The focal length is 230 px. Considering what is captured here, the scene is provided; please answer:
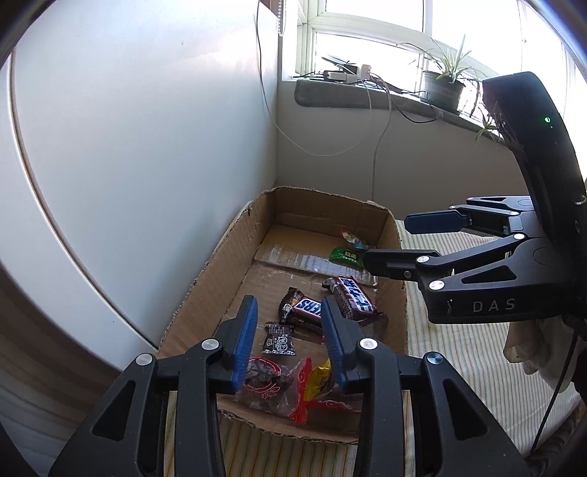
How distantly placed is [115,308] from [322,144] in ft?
2.056

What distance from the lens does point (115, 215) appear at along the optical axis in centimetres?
12.5

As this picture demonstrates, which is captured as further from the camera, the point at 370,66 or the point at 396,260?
the point at 370,66

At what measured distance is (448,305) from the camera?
0.253 ft

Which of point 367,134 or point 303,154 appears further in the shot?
point 303,154

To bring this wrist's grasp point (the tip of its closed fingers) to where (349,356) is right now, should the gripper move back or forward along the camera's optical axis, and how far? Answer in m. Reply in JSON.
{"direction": "back", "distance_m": 0.060}

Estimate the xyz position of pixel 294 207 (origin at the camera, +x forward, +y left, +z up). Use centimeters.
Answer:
(30.9, -0.6, 5.0)

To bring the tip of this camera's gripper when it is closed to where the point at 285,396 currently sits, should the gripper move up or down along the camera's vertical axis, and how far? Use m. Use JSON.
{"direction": "down", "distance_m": 0.078}

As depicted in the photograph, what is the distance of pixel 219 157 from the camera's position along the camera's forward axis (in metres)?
0.291

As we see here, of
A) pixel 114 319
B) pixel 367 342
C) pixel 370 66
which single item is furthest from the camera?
pixel 370 66

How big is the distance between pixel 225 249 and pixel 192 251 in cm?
6.6

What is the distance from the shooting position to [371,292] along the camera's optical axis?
0.802 feet

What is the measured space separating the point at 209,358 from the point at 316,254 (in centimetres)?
22.5

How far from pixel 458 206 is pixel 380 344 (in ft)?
0.468

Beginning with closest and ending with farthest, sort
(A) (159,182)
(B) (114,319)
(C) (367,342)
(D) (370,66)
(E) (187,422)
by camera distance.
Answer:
(E) (187,422), (C) (367,342), (B) (114,319), (A) (159,182), (D) (370,66)

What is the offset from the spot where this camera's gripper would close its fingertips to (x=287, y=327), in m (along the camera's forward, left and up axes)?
(0.071, 0.002, -0.044)

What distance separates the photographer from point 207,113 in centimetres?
22.7

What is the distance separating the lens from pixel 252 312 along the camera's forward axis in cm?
10.5

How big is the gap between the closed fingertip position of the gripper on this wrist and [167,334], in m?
0.095

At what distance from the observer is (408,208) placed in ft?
2.212

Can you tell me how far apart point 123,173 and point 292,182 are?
2.022 ft

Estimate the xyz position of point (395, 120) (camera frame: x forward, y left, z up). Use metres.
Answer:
(0.511, -0.294, 0.344)

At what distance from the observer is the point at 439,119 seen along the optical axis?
1.551ft

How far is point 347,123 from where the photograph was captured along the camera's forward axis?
1.808 ft

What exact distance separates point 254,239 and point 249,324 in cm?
18.7

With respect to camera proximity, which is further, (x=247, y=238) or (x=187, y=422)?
(x=247, y=238)

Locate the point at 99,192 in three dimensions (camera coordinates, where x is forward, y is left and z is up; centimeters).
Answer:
(10.5, 12.3, 3.3)
